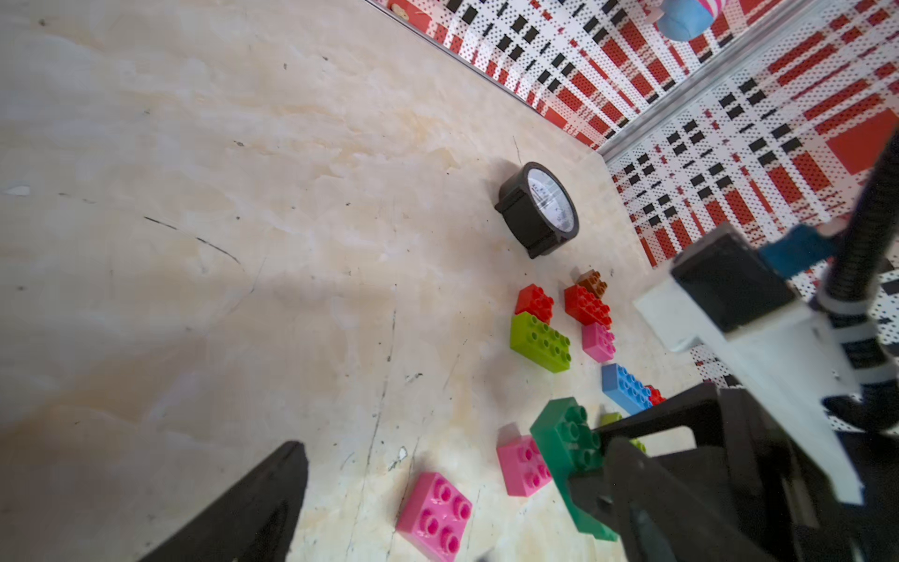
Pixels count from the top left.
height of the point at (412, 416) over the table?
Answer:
0.0 cm.
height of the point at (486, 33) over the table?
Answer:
2.5 cm.
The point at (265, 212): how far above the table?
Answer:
0.0 cm.
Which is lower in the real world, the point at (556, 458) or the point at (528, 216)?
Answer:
The point at (528, 216).
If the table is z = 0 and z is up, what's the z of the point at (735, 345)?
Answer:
17.1 cm.
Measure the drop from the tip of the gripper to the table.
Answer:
11.4 cm.
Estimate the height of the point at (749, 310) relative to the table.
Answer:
18.0 cm.
